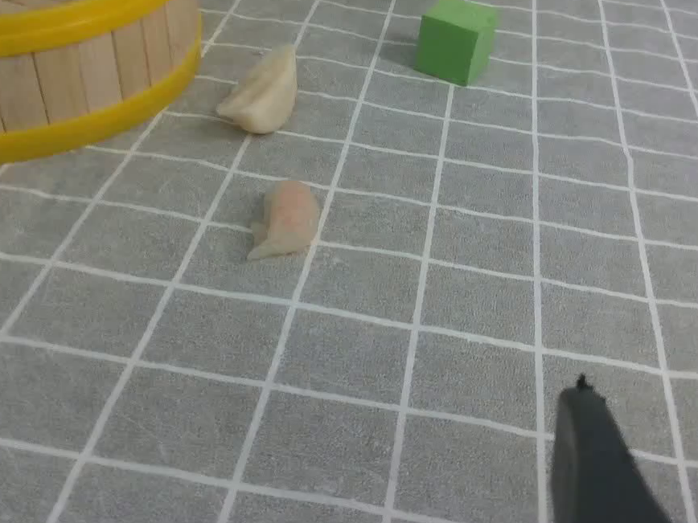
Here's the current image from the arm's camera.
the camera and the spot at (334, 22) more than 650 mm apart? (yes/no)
no
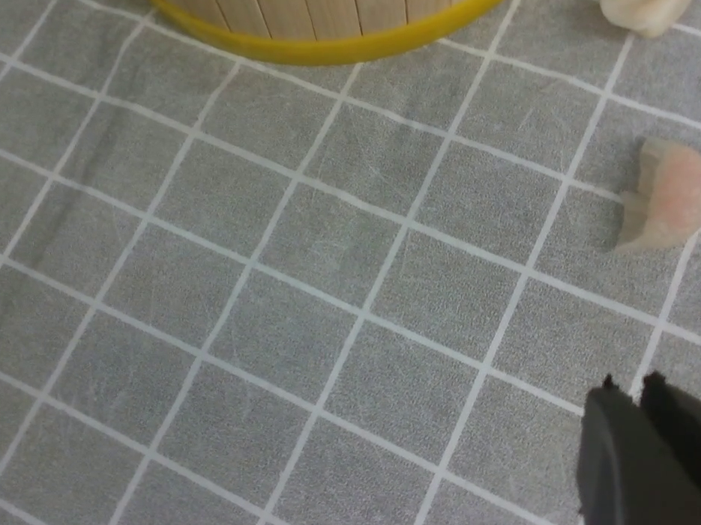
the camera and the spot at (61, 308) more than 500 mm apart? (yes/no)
no
